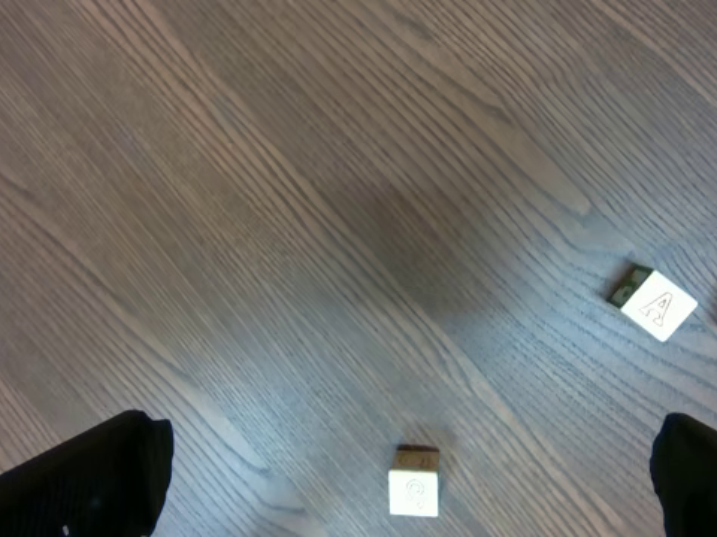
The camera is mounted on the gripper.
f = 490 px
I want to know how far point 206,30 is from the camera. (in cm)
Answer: 33
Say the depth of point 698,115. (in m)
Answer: 0.27
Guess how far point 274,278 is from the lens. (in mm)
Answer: 338
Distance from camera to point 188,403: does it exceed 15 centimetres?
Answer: Yes
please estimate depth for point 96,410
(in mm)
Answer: 380
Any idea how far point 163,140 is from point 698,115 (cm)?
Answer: 34
